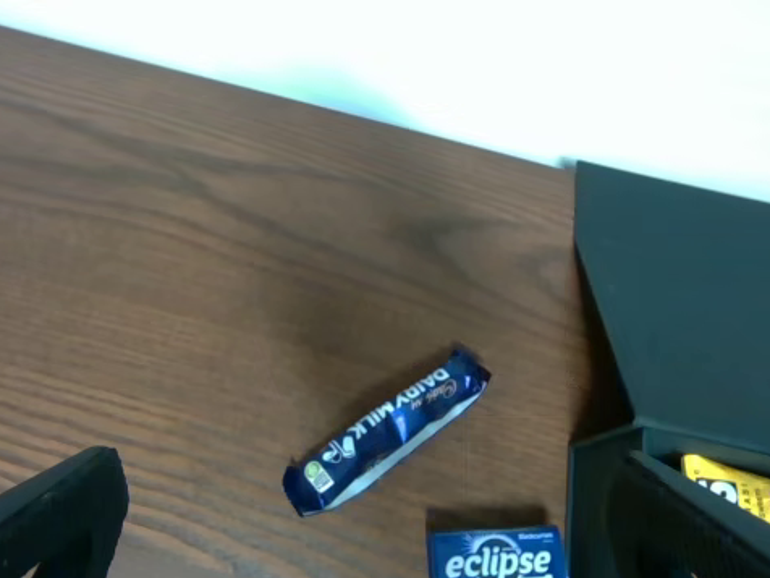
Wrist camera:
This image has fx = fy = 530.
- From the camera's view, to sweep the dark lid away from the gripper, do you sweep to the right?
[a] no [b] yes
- [b] yes
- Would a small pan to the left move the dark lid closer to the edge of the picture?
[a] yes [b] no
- [a] yes
